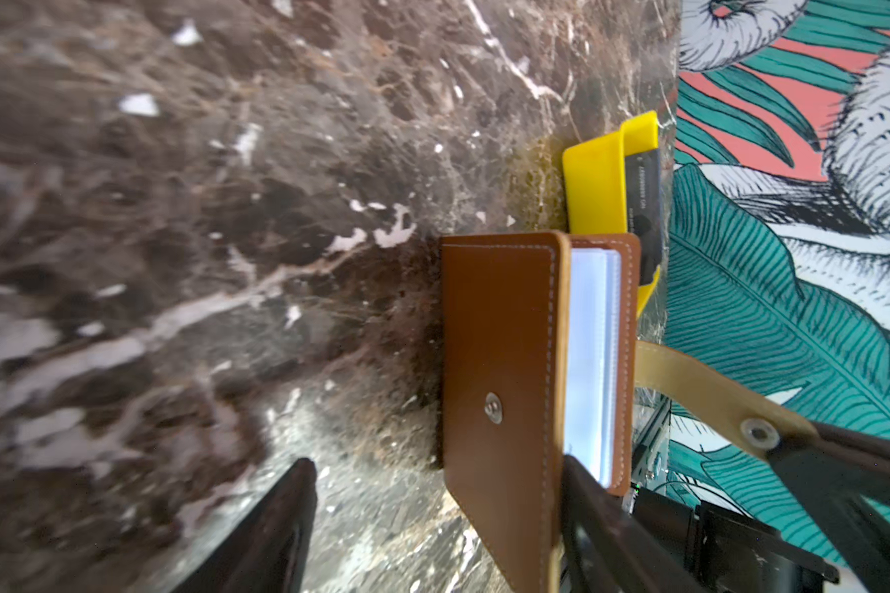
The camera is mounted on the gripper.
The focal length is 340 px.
<question>In photo terms, if a rope tied to the yellow tray at (594, 180) is pulled leftwards, does the yellow tray at (594, 180) move away from the centre or toward the centre?</question>
<answer>toward the centre</answer>
<question>Is a left pan the correct fix for the yellow tray at (594, 180) being off-centre?</question>
<answer>no</answer>
